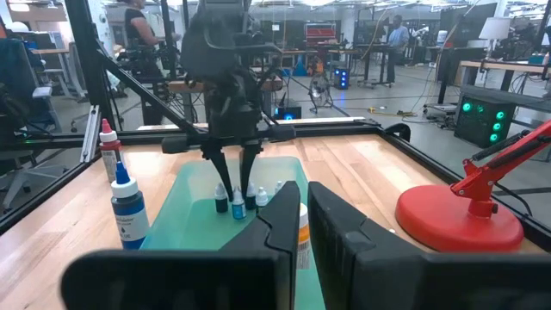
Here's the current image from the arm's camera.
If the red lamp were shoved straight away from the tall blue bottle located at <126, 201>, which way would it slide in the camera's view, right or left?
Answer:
right
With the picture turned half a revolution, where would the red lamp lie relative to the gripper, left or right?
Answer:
left
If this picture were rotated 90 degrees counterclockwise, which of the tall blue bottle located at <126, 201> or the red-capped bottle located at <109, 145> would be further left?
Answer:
the red-capped bottle
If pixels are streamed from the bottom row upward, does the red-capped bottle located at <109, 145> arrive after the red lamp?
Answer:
yes
